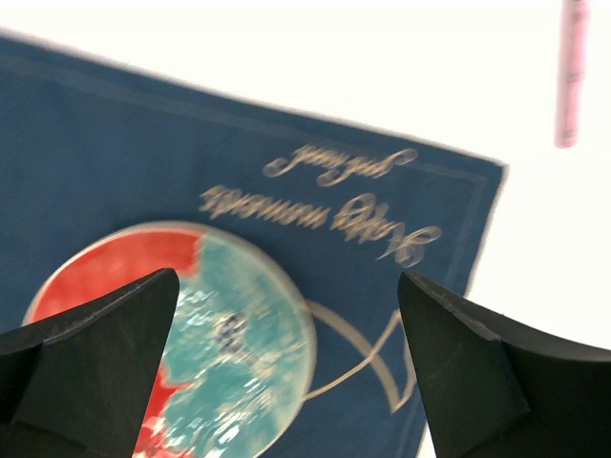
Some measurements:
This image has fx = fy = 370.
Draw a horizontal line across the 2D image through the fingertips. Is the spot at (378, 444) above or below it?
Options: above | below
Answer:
below
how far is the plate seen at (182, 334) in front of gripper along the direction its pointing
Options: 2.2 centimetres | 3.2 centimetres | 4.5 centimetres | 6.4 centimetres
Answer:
4.5 centimetres
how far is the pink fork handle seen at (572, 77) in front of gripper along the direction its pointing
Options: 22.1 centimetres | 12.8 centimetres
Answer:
22.1 centimetres
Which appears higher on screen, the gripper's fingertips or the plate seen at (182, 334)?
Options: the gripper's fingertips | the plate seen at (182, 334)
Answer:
the gripper's fingertips
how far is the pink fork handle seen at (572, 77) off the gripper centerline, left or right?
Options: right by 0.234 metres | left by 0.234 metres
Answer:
right by 0.234 metres
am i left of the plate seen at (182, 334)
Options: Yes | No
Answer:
No
